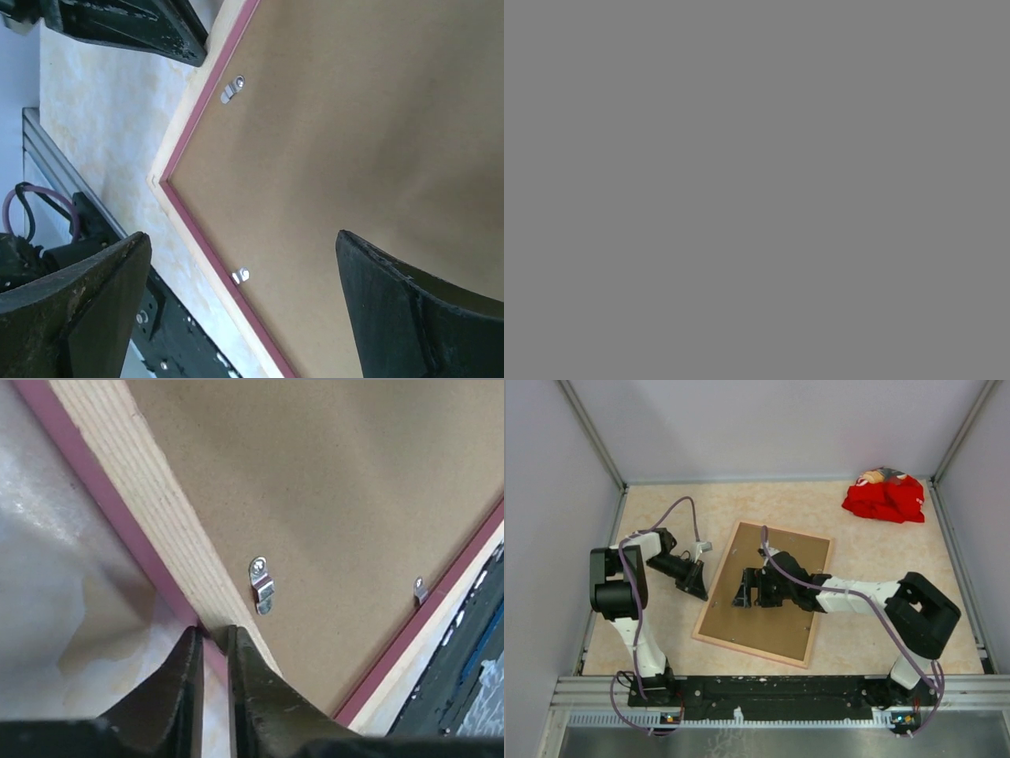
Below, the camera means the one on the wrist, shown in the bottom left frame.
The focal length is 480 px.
Determine whether pixel <312, 672> is located at a distance greater than 20 inches from the camera.
=> no
Determine whether the clips seen at <262, 585> is located at a distance greater than 4.2 inches from the camera.
=> yes
Determine whether pixel <62, 552> is located at a distance greater than 2 inches from the camera.
=> yes
Determine whether pixel <280, 411> is located at a distance greater than 15 inches from the camera.
=> no
Determine whether pixel <325, 729> is located at a distance greater than 2.3 inches from the camera.
=> yes
Determine whether pixel <248, 691> is located at a distance greater than 5 inches from the camera.
=> no
Compared with pixel <273, 623>, is pixel <119, 485> closer to the camera?
=> yes
What's the distance between the clips seen at <262, 585> and pixel <325, 729> in inches?
=> 4.0 inches
